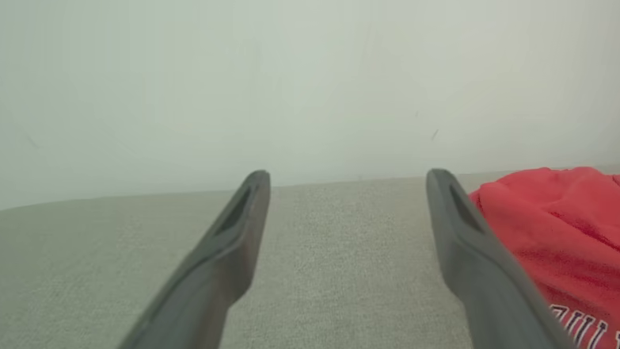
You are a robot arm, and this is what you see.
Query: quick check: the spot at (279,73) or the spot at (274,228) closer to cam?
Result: The spot at (274,228).
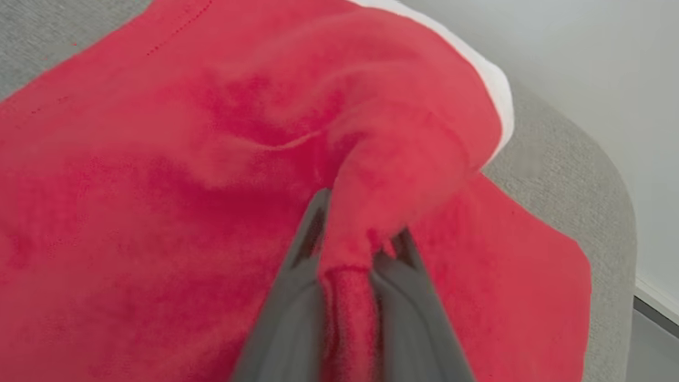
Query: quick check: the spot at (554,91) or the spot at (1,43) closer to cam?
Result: The spot at (1,43).
